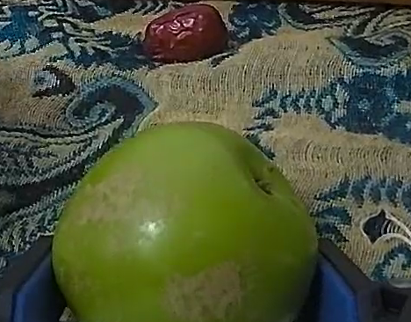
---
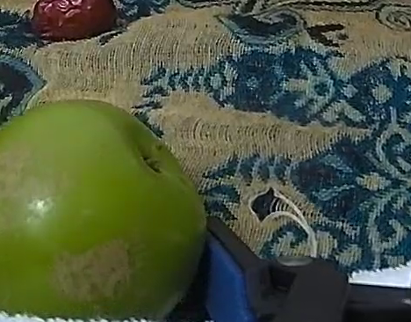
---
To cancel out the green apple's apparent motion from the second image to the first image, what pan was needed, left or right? right
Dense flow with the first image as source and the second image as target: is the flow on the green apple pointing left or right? left
